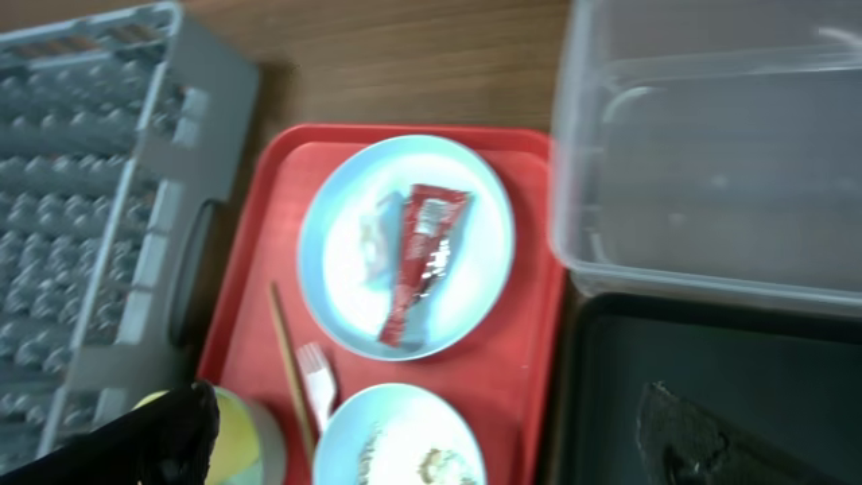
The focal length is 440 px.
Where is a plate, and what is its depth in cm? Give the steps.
Pixel: (408, 160)
Endpoints: (354, 352), (457, 144)
Apparent size = sqrt((457 - 354)^2 + (352 - 144)^2) = 232 px
Physical size ≈ 18.4 cm
Depth = focal length * physical size / apparent size = 440 * 18.4 / 232 = 34.9 cm
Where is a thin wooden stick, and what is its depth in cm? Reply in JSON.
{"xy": [286, 348], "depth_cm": 38.3}
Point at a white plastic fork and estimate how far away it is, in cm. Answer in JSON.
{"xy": [318, 377], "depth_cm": 36.2}
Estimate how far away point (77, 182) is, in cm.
50.0
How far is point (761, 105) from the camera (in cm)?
30.2
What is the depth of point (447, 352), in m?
0.337
